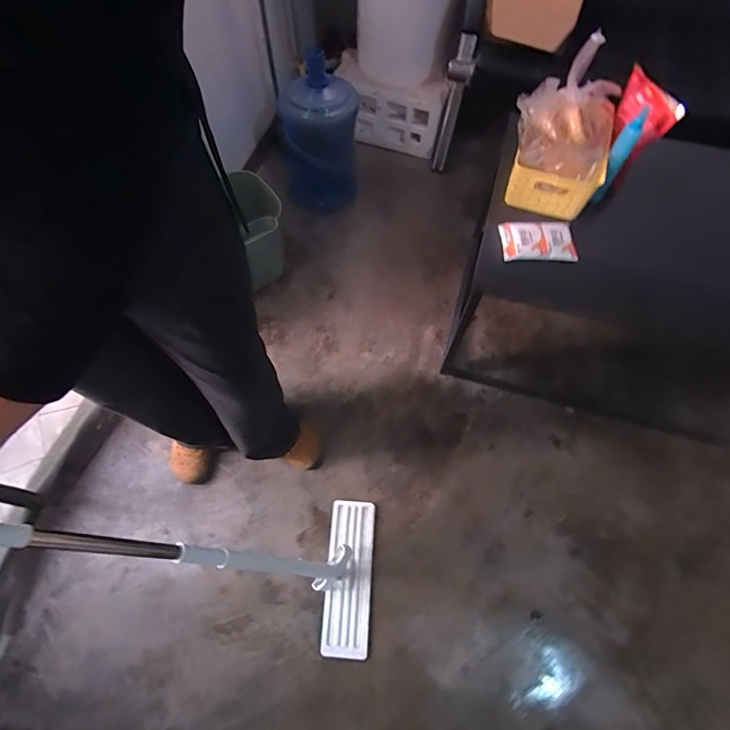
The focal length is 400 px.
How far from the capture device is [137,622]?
0.955 m

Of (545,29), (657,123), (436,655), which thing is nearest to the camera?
(657,123)

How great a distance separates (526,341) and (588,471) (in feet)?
1.524

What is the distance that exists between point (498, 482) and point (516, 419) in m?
0.207

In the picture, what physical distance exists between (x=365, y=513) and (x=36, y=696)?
2.782 feet

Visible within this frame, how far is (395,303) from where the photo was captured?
4.591 feet

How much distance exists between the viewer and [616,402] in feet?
4.169

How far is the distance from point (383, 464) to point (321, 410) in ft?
0.819

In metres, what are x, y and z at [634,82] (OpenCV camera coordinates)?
(0.581, -0.607, 0.901)

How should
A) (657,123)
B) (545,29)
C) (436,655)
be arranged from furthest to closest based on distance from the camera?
(545,29) > (436,655) > (657,123)

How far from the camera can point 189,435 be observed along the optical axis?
0.957 m

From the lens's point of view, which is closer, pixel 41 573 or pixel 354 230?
pixel 41 573

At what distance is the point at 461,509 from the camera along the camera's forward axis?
106.3 centimetres

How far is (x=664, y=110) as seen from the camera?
831 mm

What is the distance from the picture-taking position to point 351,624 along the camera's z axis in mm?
957

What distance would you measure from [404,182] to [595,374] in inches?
40.91

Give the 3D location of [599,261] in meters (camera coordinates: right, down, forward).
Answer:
(0.662, -0.289, 1.166)

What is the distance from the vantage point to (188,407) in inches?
31.32

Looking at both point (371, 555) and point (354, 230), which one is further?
point (354, 230)

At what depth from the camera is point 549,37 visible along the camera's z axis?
1.298 m

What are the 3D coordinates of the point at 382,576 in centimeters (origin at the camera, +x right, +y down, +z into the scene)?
(4.2, 53.4, 101.0)

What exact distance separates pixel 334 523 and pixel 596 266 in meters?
1.020

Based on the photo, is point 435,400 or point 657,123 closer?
point 657,123
